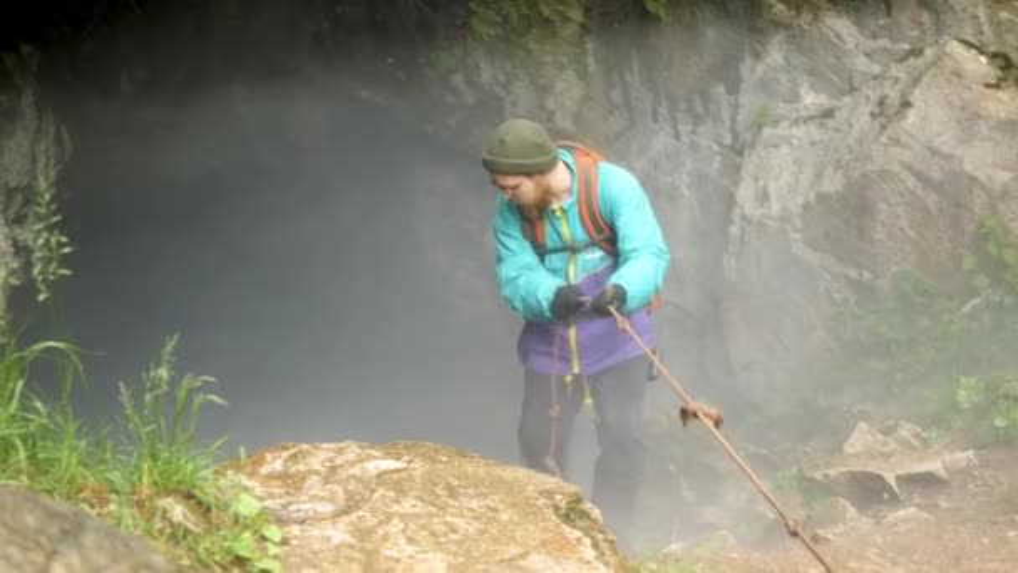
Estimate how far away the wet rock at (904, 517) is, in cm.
656.6
